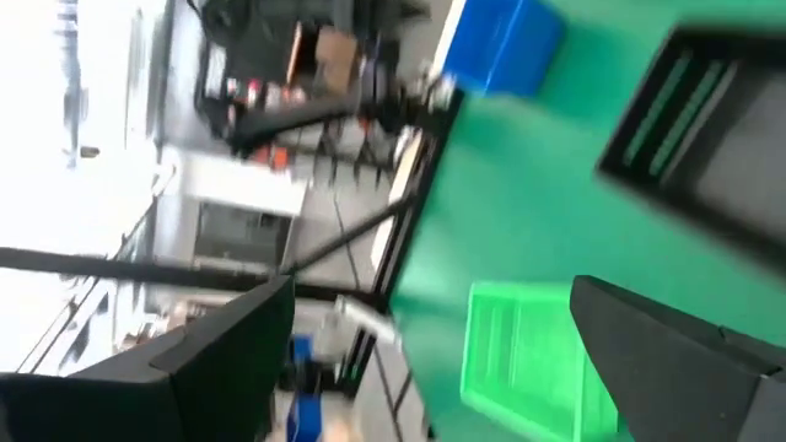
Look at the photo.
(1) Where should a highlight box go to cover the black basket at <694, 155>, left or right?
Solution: Right.
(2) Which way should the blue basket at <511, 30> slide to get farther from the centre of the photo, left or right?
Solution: Right.
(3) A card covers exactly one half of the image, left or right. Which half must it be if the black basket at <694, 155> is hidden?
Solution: Right.
